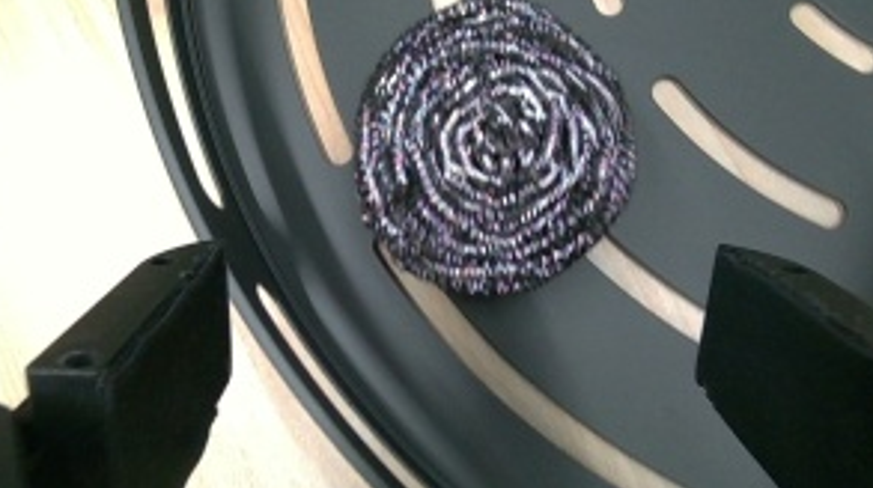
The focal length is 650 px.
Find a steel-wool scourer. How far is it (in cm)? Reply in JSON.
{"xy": [496, 144], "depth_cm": 13.1}
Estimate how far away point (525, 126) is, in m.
0.130
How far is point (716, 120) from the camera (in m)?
0.167
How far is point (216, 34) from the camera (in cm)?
17.5
